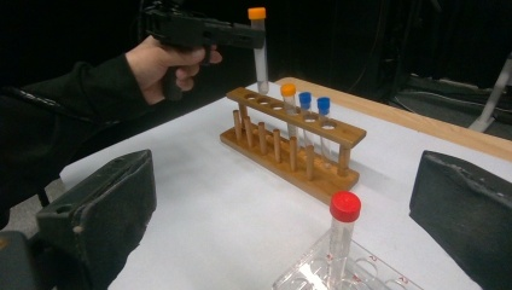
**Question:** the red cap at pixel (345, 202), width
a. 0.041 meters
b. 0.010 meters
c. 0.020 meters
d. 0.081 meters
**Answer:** c. 0.020 meters

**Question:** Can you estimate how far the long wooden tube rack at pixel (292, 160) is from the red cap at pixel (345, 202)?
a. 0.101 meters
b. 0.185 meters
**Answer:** b. 0.185 meters

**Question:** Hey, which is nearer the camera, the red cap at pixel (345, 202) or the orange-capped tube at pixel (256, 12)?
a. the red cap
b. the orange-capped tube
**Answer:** a. the red cap

